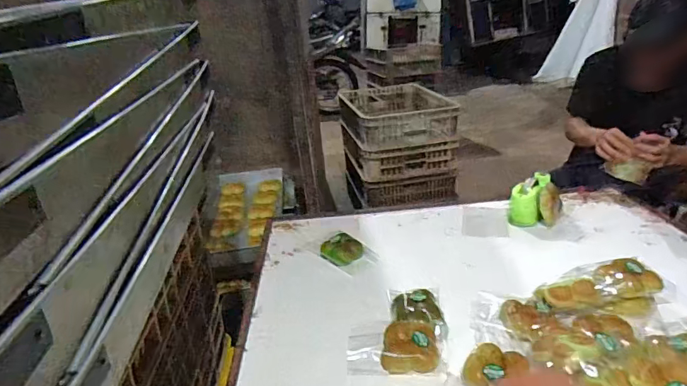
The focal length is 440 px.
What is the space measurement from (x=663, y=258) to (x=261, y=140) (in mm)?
1896

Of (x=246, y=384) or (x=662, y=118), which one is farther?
(x=662, y=118)

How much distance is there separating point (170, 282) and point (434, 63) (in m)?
2.473

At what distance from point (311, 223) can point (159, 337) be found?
0.868 m

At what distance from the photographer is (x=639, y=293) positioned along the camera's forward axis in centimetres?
92.3

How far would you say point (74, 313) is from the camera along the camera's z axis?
0.331 metres

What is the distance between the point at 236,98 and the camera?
93.57 inches

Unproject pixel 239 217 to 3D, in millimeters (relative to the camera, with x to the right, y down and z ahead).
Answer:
(-432, 100, 1837)

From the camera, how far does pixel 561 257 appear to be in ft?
3.865

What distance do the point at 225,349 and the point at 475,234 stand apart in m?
0.779

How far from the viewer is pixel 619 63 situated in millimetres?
1304

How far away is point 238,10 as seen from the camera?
220.8 centimetres

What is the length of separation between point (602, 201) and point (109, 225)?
1.463m

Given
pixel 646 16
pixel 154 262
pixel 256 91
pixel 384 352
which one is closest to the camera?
pixel 154 262

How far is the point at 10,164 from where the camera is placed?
28.0cm

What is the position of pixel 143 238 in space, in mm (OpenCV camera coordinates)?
(-217, 49, 481)

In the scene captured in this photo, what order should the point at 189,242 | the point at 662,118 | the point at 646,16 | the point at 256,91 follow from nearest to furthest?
the point at 189,242, the point at 646,16, the point at 662,118, the point at 256,91

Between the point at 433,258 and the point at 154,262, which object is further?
the point at 433,258

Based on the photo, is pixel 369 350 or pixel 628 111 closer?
pixel 369 350

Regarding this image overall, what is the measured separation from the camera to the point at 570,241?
1.243m

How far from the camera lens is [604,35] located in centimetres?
232.4

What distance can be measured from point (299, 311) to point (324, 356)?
159 millimetres

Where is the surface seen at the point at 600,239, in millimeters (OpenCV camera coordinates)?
(719, 131, 1231)
